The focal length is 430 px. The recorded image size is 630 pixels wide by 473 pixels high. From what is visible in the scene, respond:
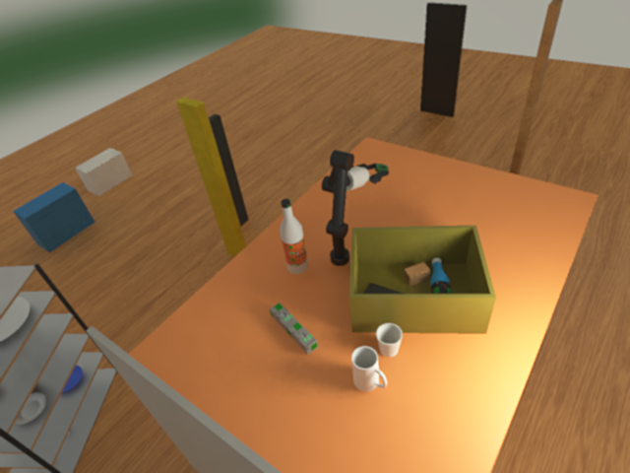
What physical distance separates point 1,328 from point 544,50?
2.703 metres

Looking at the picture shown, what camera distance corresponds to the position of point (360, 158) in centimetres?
206.2

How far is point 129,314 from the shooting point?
8.687 ft

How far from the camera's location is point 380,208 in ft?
5.808

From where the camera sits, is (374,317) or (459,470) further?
(374,317)

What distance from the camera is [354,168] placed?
153.3cm

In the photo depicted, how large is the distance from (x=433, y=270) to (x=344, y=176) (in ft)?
1.434

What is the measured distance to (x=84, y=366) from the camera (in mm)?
2194

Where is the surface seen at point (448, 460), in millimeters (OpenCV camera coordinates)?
(323, 542, 1042)

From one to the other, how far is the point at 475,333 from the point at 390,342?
25.7 centimetres

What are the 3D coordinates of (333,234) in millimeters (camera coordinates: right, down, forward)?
(62, -8, 1462)

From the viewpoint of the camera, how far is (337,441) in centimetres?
110.2

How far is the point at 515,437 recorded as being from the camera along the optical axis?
1.891 meters

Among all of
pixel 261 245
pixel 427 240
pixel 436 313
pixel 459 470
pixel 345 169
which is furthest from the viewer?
pixel 261 245

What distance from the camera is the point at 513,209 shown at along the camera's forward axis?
1.679m

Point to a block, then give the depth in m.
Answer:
(416,274), 1.422 m

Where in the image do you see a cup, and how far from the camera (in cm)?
(389, 336), 128.3 cm

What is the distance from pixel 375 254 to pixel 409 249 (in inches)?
4.56

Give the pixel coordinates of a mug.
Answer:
(366,375)

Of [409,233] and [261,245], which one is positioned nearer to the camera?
[409,233]

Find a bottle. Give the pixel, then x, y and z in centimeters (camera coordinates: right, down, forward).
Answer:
[292,240], at (-7.4, 1.5, 144.0)
